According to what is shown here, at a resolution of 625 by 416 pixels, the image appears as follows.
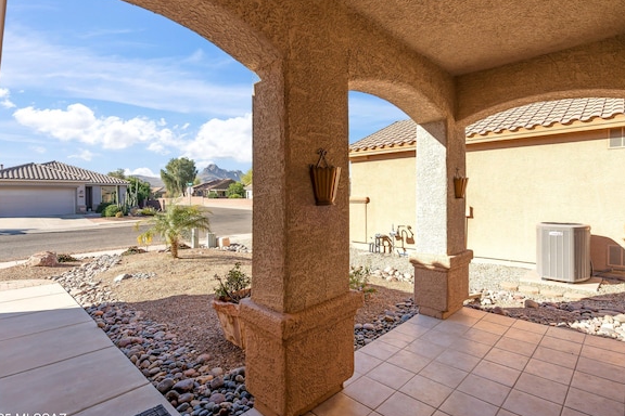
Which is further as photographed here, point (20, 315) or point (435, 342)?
point (20, 315)

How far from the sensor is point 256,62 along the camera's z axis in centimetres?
239

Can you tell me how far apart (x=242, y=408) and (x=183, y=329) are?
2.01 m

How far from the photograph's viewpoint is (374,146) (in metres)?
9.37

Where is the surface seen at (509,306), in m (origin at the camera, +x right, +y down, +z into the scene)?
(3.25, 1.62, 5.07)

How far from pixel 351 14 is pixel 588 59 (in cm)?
275

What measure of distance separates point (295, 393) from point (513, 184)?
740 cm

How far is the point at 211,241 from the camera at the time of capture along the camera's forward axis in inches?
423

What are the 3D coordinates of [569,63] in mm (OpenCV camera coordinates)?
(2902, -1638, 3464)

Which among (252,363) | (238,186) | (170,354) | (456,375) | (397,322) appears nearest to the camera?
(252,363)

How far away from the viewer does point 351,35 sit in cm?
276

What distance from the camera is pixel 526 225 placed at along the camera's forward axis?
7.27m

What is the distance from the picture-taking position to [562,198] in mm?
6819

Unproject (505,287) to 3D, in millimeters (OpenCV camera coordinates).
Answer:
(3705, 1531, 5911)

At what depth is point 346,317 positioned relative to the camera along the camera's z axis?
2715 mm

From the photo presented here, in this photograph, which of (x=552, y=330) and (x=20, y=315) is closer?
(x=552, y=330)

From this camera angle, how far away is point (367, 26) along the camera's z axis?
2.93 meters

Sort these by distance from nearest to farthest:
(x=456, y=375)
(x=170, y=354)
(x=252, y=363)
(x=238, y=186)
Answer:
(x=252, y=363), (x=456, y=375), (x=170, y=354), (x=238, y=186)

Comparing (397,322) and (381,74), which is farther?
(397,322)

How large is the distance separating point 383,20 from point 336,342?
2983 millimetres

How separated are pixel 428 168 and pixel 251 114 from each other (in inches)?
114

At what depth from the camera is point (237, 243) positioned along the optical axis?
11828 millimetres

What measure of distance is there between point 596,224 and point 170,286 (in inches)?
350
